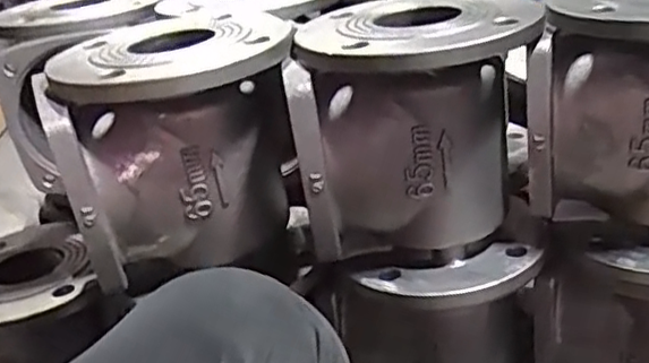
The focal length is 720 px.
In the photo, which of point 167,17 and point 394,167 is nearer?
point 394,167

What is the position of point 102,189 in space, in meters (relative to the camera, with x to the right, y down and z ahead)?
(-0.149, 0.006, 0.500)

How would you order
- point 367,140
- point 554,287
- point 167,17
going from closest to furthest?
point 367,140 < point 554,287 < point 167,17

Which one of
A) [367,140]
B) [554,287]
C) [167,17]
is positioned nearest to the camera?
[367,140]

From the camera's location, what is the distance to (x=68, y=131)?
487 millimetres

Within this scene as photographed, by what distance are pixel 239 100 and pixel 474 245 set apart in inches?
8.00

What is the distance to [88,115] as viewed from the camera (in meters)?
0.513

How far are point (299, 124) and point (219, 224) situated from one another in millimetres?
118

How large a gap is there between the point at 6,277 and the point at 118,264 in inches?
7.74

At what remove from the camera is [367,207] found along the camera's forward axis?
506 mm

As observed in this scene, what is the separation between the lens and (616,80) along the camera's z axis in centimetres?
48.9

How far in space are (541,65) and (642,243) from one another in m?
0.164

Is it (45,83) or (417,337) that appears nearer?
(45,83)

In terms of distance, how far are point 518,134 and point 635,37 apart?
30.6 cm

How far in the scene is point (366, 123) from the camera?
1.564ft

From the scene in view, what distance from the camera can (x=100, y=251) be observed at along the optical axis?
52.0 centimetres

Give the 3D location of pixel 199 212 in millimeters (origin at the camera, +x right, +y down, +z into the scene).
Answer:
(-90, 22, 531)

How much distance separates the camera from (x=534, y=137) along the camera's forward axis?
0.494m

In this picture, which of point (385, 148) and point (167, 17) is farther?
point (167, 17)

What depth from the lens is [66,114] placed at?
485mm

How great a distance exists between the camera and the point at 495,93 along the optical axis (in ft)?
1.614

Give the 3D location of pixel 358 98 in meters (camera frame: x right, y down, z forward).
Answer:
(0.023, -0.054, 0.477)

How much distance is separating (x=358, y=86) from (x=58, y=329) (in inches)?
14.04
